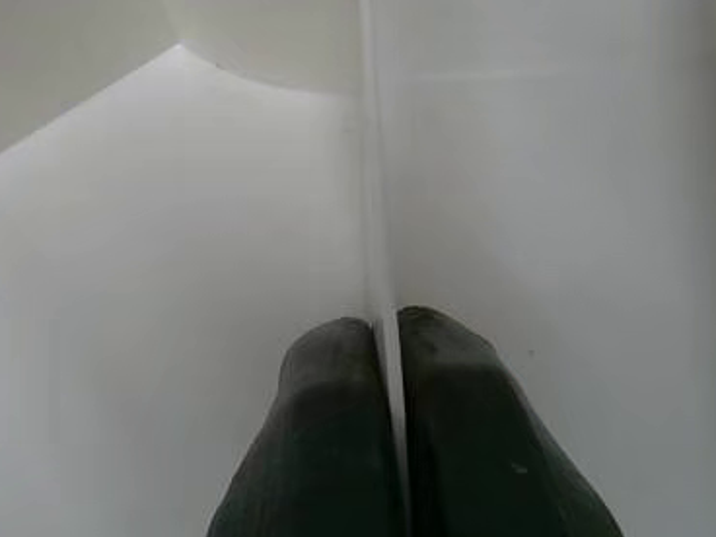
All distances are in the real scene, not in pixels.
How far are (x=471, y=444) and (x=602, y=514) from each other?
0.012m

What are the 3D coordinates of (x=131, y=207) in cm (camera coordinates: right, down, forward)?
(-3.5, -1.0, 12.1)

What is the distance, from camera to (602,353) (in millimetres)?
109

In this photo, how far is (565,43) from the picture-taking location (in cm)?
12.2

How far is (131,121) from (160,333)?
3.6cm

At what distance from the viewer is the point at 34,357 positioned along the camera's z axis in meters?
0.116

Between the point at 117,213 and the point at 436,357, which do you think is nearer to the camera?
the point at 436,357

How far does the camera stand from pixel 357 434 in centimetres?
6.6

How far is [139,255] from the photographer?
0.119 m

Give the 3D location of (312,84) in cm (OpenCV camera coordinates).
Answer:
(-0.7, -2.9, 12.6)

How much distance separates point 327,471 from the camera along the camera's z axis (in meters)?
0.063

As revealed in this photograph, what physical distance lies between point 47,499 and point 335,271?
0.053 meters

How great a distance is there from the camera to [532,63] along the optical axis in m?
0.120

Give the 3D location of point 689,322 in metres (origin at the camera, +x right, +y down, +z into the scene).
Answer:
(0.045, 0.007, 0.109)

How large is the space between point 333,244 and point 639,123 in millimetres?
48

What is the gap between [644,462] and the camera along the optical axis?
10.5cm

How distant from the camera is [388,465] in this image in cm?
6.5

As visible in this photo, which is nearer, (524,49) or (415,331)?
(415,331)

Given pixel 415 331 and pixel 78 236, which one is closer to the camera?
pixel 415 331

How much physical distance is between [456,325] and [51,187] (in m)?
0.074
